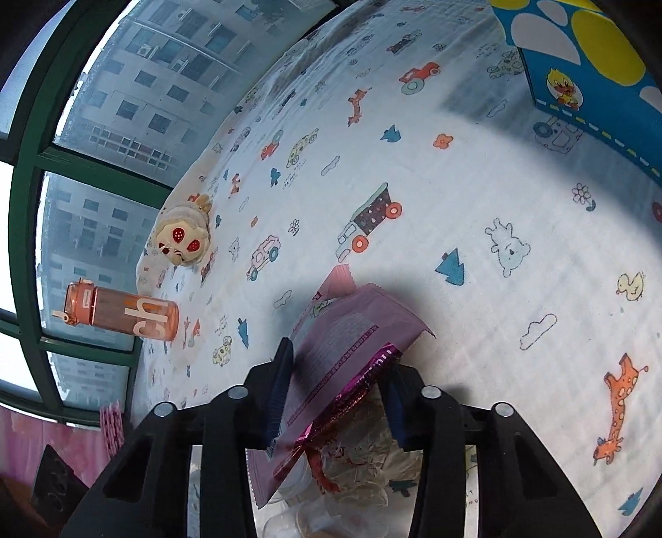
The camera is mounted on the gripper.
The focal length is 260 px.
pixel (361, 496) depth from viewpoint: 3.1 in
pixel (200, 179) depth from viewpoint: 16.6 in
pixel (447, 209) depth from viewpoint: 4.9 in
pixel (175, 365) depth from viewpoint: 13.9 in
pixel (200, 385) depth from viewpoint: 10.8 in
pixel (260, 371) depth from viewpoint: 3.7 in
